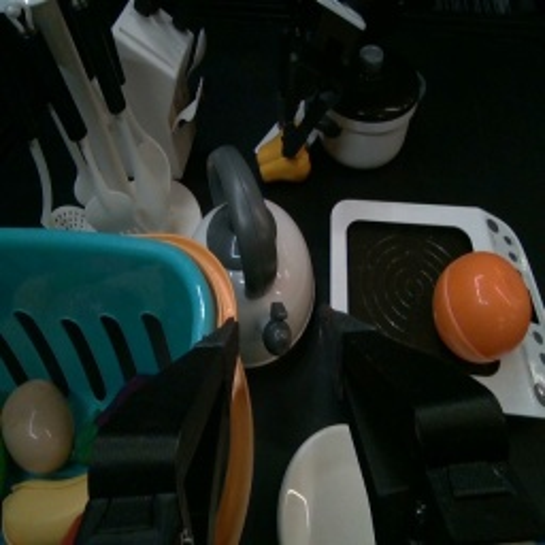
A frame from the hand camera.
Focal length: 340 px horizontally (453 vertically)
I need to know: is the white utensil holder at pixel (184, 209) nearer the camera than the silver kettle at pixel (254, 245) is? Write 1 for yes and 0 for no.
0
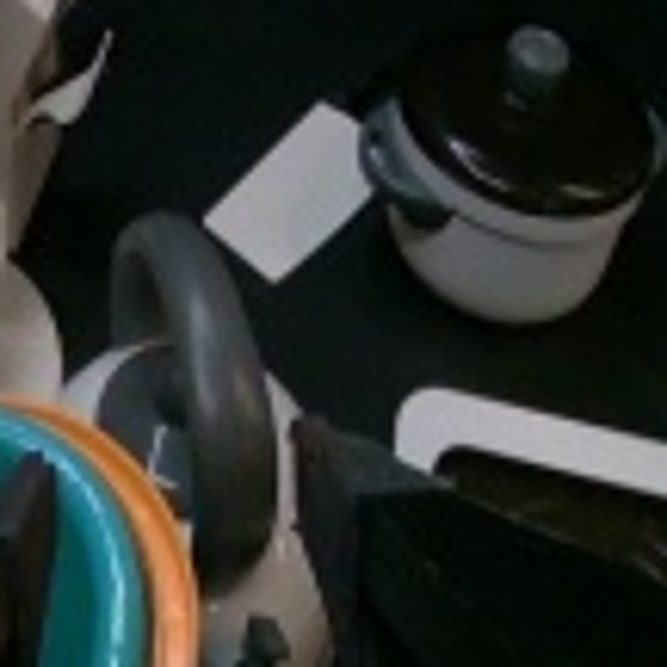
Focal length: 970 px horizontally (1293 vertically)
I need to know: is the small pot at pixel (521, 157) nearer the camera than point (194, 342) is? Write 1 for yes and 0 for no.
0
